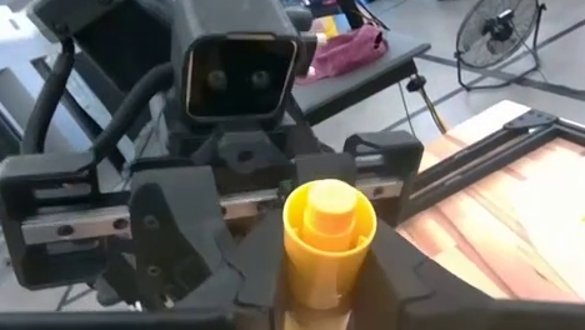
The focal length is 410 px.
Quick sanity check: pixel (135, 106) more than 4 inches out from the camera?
yep

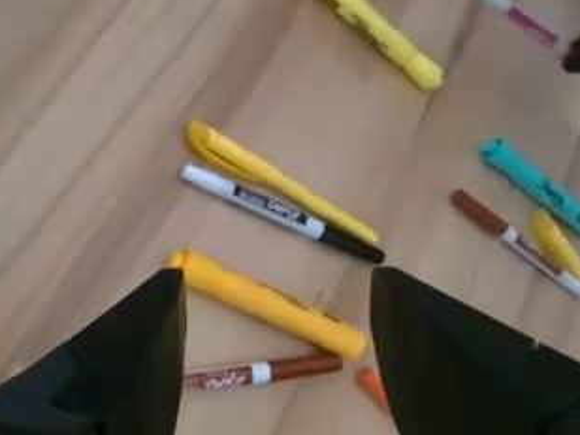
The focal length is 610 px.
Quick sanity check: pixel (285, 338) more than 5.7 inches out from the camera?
yep

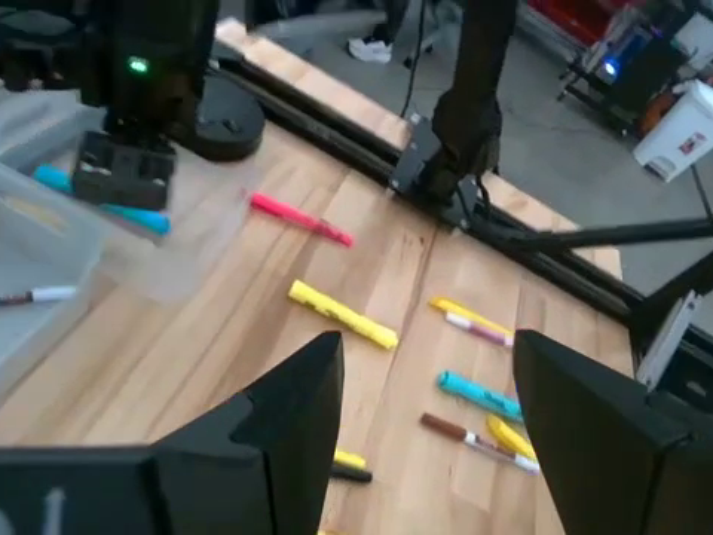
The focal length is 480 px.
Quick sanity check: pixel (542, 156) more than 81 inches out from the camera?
yep

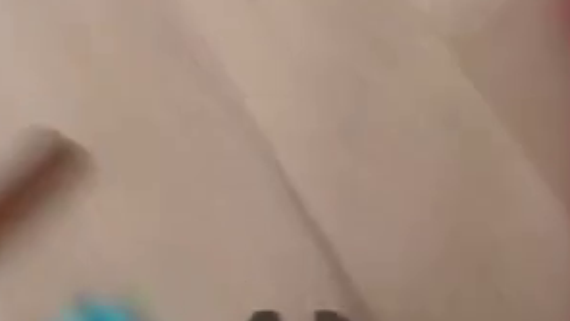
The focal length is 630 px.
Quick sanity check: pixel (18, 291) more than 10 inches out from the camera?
nope

